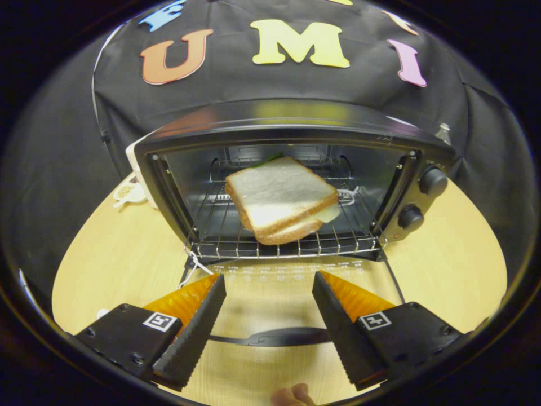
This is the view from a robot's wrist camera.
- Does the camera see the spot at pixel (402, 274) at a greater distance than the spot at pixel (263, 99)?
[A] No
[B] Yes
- [A] No
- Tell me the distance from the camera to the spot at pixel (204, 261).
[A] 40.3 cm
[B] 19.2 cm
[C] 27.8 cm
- [B] 19.2 cm
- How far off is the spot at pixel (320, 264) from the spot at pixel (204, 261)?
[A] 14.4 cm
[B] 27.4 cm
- [A] 14.4 cm
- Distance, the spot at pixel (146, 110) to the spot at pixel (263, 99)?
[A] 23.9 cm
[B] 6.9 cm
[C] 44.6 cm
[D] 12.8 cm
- [C] 44.6 cm
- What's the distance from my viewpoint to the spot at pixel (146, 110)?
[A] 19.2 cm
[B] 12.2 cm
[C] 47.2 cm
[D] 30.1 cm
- [C] 47.2 cm
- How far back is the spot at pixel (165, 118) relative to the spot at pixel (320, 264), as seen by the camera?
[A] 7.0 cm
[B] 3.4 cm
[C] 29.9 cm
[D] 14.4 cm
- [C] 29.9 cm
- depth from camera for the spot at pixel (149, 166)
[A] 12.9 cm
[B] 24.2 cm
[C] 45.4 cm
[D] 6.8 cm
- [A] 12.9 cm
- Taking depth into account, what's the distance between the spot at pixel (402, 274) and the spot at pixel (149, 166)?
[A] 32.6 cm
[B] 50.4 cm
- [A] 32.6 cm
